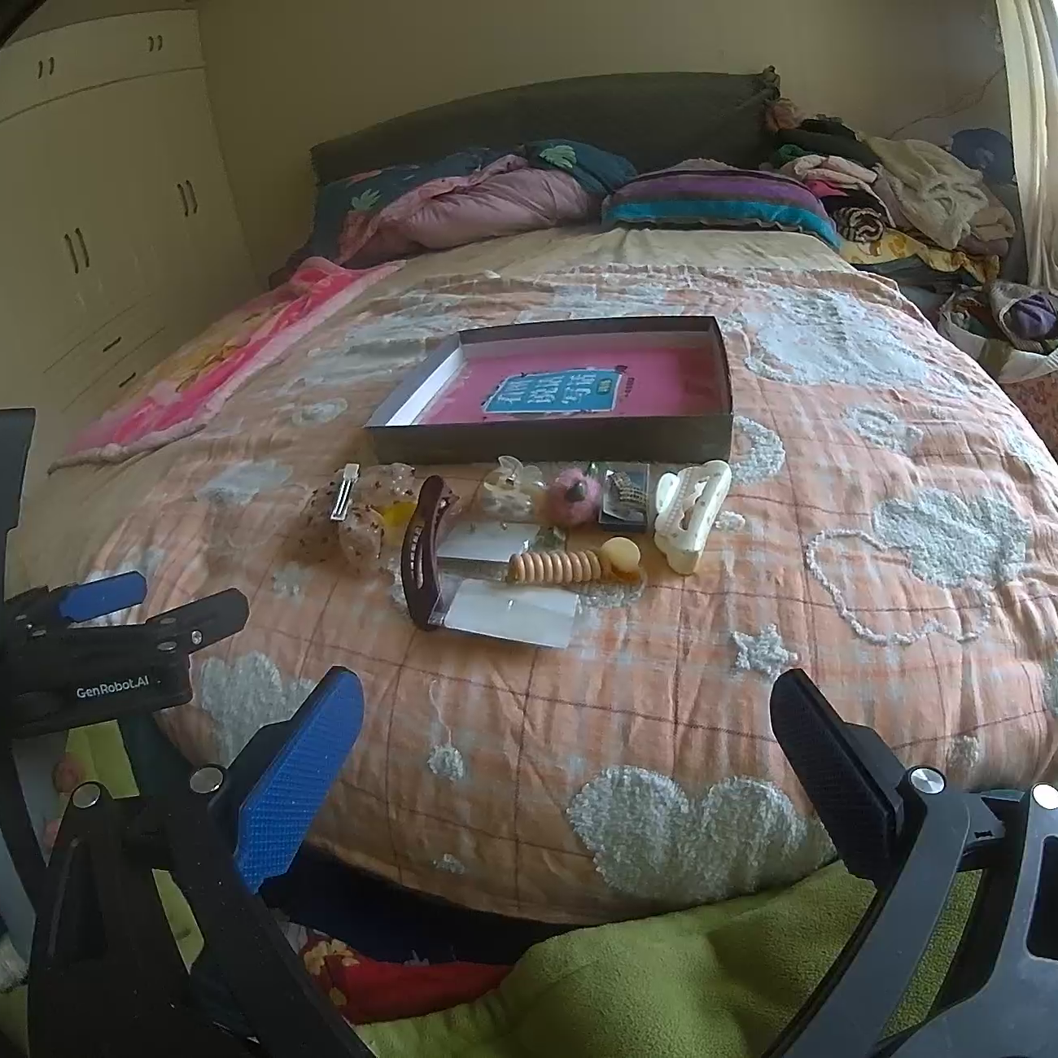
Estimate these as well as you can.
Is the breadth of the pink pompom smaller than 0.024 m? No.
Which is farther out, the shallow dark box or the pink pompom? The shallow dark box.
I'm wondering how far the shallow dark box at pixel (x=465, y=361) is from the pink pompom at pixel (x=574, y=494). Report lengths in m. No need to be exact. 0.33 m.
